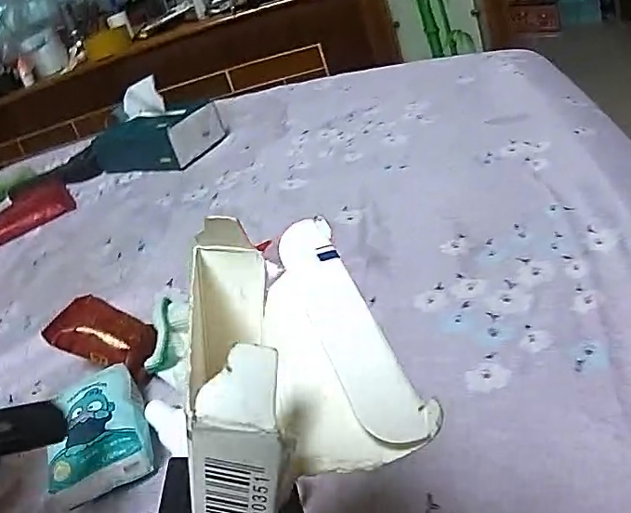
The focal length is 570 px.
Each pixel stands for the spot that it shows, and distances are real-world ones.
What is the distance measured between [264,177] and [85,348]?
270 mm

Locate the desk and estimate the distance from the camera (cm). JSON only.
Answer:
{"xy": [558, 244], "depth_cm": 33.7}

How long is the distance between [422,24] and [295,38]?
32.1 cm

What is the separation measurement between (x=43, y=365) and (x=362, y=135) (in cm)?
37.4

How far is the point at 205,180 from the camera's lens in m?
0.570

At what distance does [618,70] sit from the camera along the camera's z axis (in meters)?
2.742

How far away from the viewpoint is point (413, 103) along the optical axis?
0.617 meters

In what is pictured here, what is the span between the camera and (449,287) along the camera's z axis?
1.074 feet

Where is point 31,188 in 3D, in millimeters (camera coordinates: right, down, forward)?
(-368, -98, 682)

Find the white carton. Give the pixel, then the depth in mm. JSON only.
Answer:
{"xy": [233, 430], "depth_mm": 76}

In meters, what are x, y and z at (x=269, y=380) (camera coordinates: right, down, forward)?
(-0.006, 0.018, 0.080)

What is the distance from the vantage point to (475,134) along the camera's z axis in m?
0.508

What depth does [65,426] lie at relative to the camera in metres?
0.212

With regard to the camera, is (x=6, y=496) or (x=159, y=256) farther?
(x=159, y=256)

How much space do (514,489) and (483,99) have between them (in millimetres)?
462

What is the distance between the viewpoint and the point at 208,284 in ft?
0.348

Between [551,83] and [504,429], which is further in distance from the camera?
[551,83]

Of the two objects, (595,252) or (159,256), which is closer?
(595,252)

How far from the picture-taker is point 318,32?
1.119m
